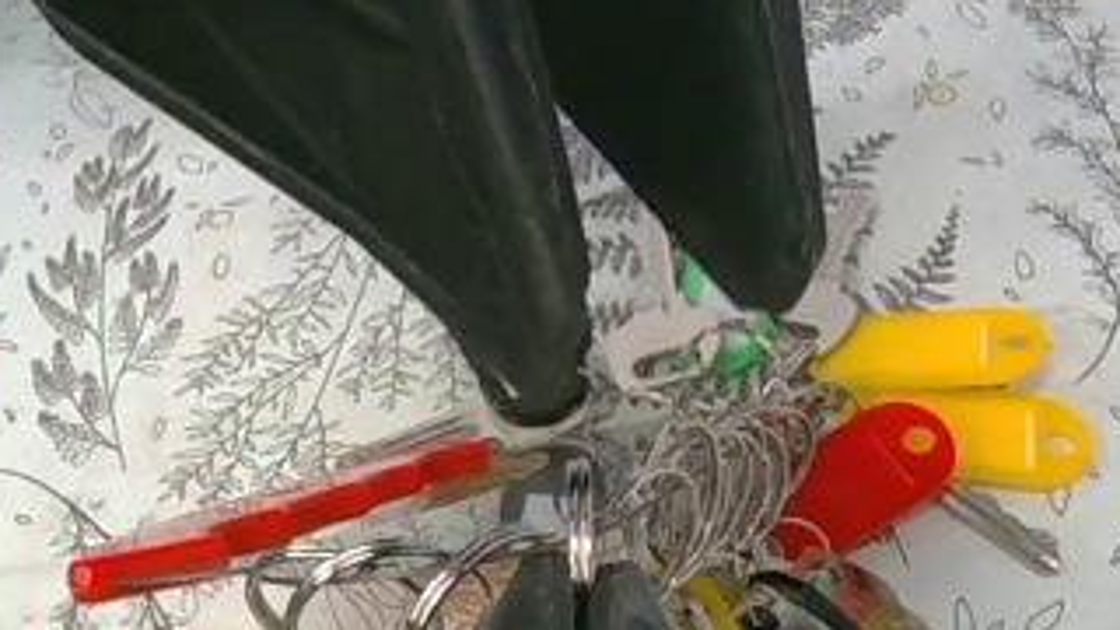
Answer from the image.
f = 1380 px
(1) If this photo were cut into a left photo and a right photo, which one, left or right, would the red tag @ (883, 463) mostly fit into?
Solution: Right.
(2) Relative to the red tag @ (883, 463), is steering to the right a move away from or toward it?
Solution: Toward.
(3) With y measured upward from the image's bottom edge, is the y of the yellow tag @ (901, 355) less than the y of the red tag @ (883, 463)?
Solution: No.
